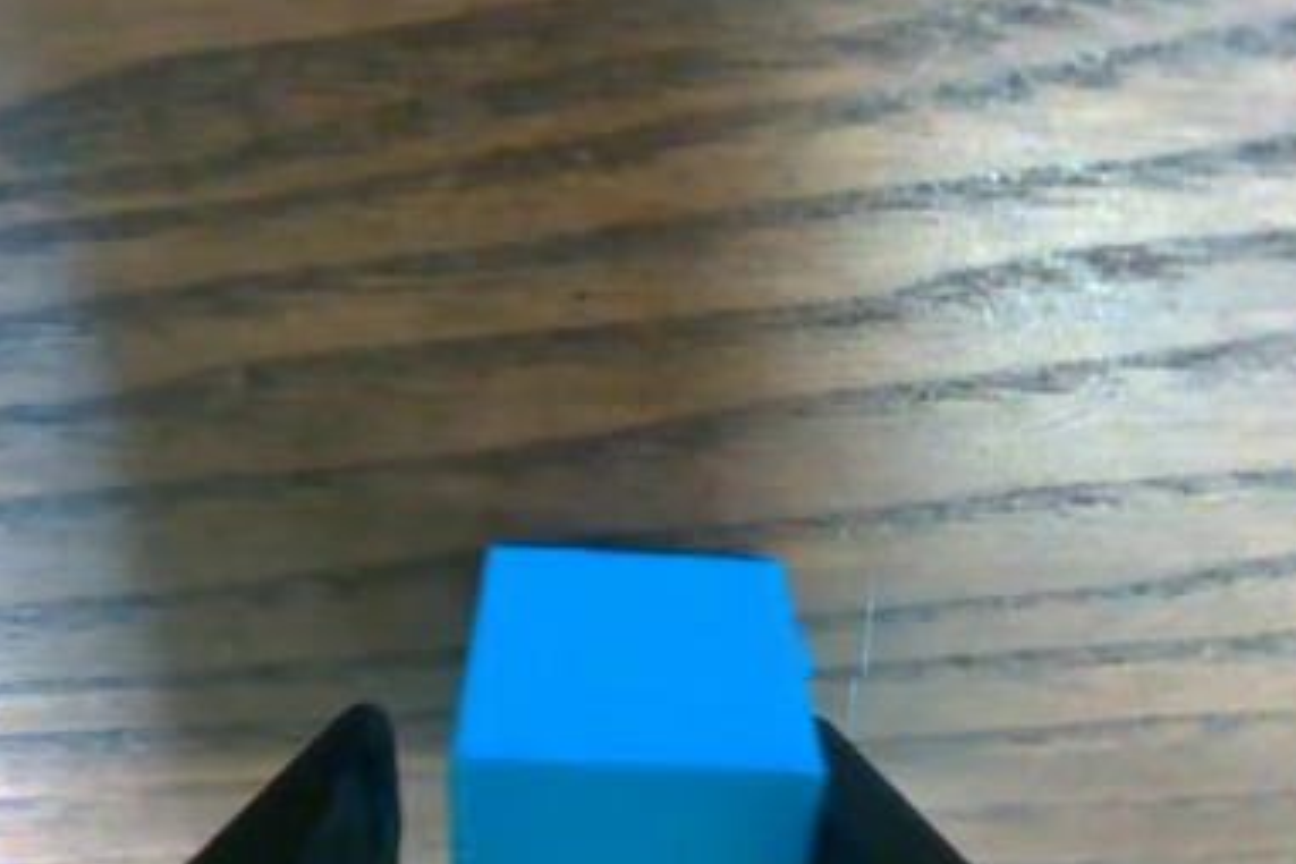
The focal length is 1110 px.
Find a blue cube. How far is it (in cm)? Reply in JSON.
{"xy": [634, 760], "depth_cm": 7.8}
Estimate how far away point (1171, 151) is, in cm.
8.1
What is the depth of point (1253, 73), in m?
0.079
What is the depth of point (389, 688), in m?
0.105
